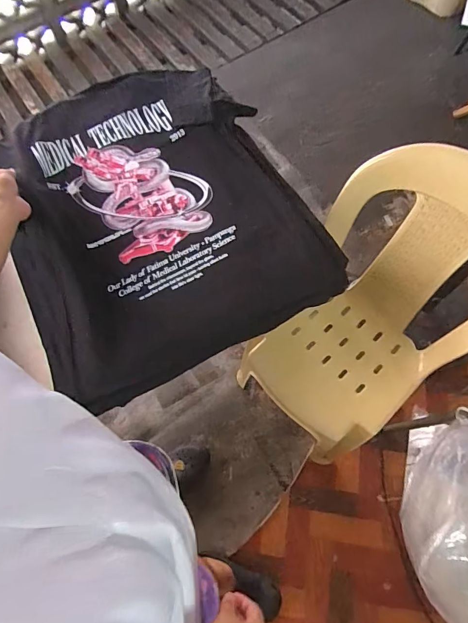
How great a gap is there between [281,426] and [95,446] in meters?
1.075

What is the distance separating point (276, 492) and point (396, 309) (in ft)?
2.336

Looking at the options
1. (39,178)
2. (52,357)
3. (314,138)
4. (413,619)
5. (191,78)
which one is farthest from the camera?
(314,138)

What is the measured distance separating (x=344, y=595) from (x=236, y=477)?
17.62 inches

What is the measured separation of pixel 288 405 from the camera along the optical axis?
0.990 m

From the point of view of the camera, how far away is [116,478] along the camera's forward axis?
380 millimetres

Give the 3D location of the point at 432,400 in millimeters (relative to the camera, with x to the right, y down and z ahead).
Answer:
(682, 307, 1397)

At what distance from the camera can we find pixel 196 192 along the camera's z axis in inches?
31.25

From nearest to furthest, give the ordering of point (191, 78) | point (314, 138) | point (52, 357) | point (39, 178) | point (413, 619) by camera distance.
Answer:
point (52, 357), point (39, 178), point (191, 78), point (413, 619), point (314, 138)

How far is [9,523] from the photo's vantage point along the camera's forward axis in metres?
0.215

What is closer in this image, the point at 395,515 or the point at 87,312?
the point at 87,312

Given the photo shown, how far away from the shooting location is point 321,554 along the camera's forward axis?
125.9 cm

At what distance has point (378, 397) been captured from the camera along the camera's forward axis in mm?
969

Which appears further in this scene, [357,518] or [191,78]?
[357,518]

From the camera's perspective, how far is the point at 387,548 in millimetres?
1248

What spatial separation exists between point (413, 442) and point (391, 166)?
0.903 meters

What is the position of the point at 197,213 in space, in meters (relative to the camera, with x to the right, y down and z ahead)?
(-0.074, -0.197, 0.771)

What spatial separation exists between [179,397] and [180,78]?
40.41 inches

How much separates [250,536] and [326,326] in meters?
0.709

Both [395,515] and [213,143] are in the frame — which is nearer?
[213,143]

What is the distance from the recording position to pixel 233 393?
4.691ft

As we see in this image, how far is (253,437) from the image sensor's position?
4.507ft

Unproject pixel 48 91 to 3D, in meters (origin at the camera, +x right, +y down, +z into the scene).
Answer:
(-1.108, -1.318, 2.216)
